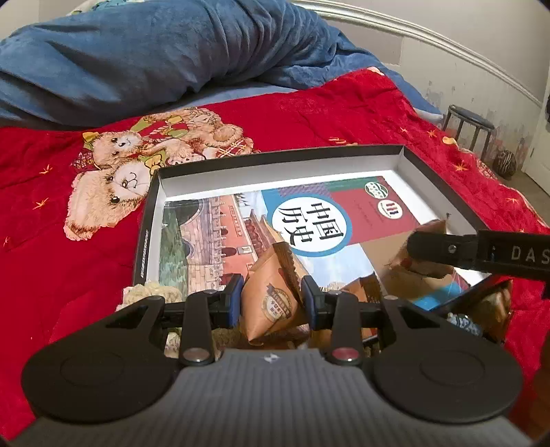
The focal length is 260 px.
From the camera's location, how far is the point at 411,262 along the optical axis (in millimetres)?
161

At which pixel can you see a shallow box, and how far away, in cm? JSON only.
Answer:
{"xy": [275, 159], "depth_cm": 28.3}

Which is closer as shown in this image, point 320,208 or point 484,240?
point 484,240

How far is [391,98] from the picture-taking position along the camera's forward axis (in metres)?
0.533

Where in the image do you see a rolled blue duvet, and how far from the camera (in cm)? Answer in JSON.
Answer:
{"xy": [138, 58], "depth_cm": 39.8}

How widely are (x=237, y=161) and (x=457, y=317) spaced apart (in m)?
0.263

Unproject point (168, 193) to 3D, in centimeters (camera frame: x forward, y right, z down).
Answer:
(26.4, -11.3, -2.8)

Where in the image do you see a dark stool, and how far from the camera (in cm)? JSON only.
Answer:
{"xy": [472, 117], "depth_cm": 97.6}

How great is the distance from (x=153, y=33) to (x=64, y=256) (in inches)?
18.16

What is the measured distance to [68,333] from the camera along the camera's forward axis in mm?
139

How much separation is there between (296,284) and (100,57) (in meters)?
0.555

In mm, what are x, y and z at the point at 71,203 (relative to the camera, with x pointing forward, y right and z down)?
(256, -258, -20)

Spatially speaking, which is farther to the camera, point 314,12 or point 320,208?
point 314,12

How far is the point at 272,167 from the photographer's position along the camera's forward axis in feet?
0.933

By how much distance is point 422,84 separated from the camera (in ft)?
3.675

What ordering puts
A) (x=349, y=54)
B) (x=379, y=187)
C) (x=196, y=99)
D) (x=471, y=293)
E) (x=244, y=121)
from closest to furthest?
(x=471, y=293) < (x=379, y=187) < (x=244, y=121) < (x=196, y=99) < (x=349, y=54)

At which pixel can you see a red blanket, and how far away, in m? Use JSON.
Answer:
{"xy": [69, 240], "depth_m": 0.214}

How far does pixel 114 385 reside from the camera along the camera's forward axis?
0.135 feet

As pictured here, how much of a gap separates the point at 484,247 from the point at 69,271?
31.1 centimetres

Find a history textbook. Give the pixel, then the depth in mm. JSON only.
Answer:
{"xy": [309, 220], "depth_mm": 248}

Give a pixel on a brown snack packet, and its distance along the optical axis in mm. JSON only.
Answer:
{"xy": [272, 299], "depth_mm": 125}

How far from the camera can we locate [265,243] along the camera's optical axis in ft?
0.742

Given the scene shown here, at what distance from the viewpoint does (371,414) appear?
3.8 cm
